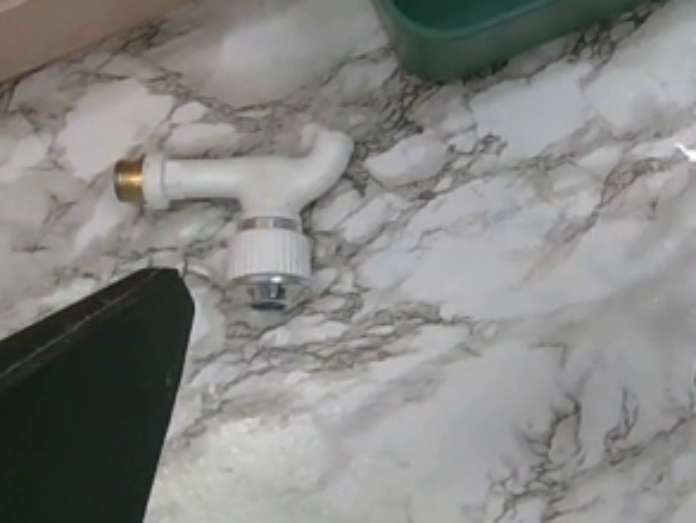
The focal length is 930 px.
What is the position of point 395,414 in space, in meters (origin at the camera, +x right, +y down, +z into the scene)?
(0.023, 0.071, 0.439)

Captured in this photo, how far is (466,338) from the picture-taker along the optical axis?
443 millimetres

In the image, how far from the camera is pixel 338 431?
17.30 inches

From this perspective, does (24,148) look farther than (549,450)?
Yes

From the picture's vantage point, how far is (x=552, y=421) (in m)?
0.435

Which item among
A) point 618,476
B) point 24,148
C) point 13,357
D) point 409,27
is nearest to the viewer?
point 13,357

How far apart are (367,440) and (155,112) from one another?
189 mm

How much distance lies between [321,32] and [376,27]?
0.090ft

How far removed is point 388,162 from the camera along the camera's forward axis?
45.7 cm

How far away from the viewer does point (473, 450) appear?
0.435 m

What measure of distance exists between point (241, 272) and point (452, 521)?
15.0 cm

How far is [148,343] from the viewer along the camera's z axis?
0.464 ft

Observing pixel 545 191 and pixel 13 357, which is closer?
pixel 13 357

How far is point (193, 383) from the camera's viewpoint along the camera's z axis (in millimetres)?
446

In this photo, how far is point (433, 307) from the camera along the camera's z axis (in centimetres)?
44.6

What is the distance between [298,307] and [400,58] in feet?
0.424

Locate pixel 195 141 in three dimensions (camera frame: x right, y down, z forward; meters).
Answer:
(-0.073, -0.059, 0.463)

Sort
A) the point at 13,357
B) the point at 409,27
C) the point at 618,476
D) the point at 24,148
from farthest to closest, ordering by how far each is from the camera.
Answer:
the point at 24,148
the point at 618,476
the point at 409,27
the point at 13,357

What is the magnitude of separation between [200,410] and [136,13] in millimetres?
188

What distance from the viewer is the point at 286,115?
46.3 centimetres

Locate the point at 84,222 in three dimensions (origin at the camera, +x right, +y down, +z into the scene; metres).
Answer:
(-0.124, -0.019, 0.460)

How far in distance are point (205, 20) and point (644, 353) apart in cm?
27.2

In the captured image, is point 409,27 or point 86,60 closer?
point 409,27
